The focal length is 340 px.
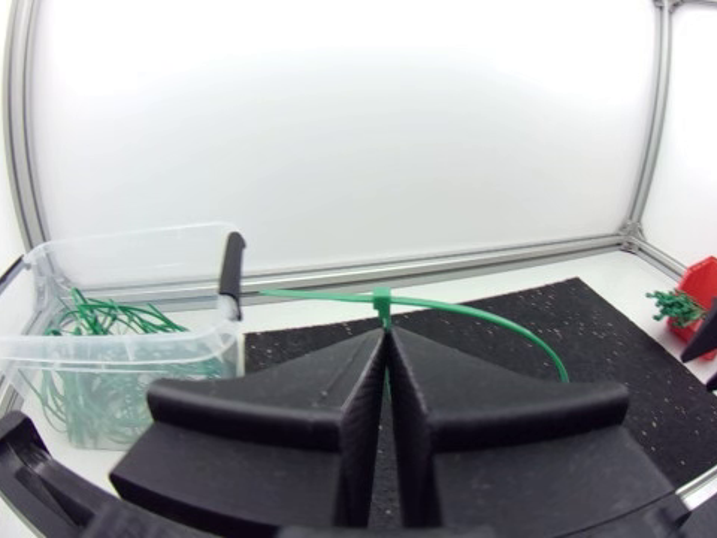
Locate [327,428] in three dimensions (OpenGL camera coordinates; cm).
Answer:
(-0.4, -2.0, -3.9)

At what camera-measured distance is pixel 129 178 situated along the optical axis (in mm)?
409

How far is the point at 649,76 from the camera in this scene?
0.524 m

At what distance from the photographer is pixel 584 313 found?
0.476 metres

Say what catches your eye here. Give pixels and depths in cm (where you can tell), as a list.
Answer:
- black clip (233,277): 24.2 cm
- bin (103,323)
- tie (475,311)

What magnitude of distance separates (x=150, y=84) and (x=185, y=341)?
386 millimetres

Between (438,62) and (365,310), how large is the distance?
0.398m

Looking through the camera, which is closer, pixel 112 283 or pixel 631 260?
pixel 112 283

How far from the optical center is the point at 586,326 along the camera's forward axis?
444mm

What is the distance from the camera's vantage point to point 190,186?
44.4cm

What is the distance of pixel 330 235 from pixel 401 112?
223mm

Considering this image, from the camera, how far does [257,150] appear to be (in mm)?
446

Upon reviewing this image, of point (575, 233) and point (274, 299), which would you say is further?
point (575, 233)

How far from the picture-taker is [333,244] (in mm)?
553

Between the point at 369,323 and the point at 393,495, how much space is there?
0.810 ft

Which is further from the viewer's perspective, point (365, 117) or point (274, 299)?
point (274, 299)

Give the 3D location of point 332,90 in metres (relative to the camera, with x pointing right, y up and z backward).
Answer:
(-0.041, 0.249, -0.428)

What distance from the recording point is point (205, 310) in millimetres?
483
